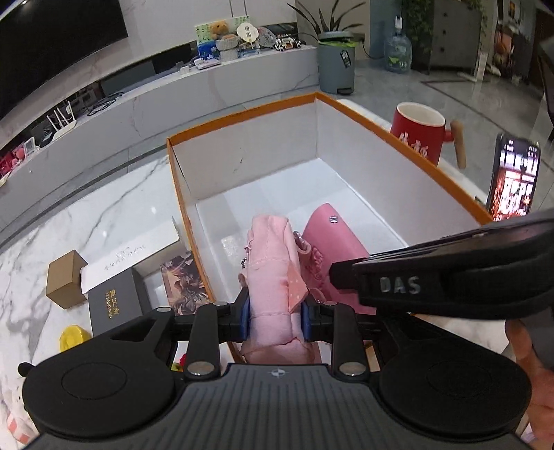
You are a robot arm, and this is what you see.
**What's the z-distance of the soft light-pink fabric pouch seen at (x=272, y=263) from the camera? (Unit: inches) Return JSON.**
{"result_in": 4.9}

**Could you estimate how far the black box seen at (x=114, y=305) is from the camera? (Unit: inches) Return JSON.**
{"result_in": 8.0}

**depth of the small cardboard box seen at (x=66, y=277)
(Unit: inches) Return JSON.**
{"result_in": 8.8}

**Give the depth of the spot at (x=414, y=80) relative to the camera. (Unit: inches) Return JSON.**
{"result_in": 66.0}

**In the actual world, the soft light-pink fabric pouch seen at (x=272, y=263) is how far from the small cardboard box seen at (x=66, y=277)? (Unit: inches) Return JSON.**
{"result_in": 10.6}

